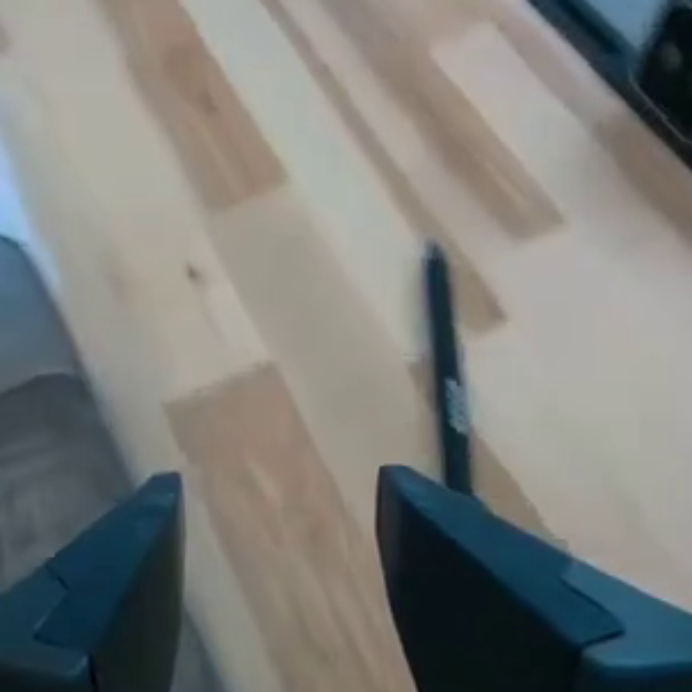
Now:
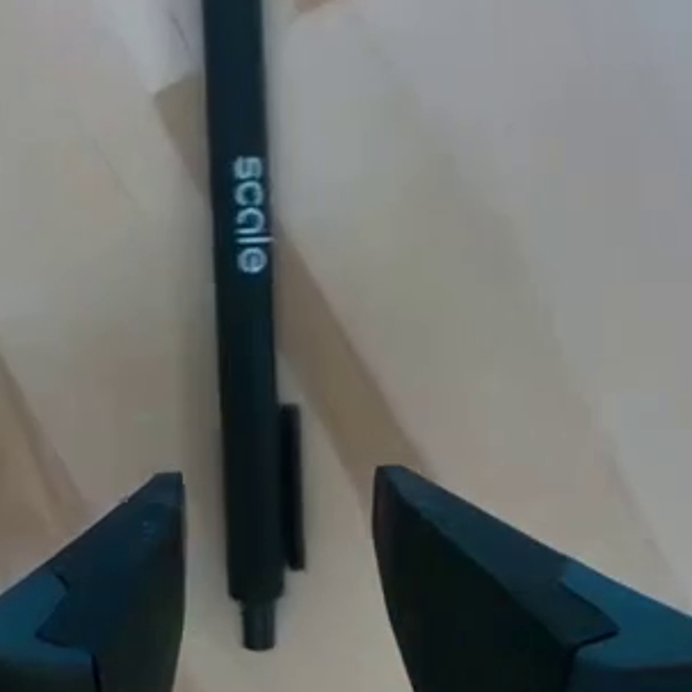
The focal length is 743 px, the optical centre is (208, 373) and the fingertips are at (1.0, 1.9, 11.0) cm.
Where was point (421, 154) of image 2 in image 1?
[549, 418]
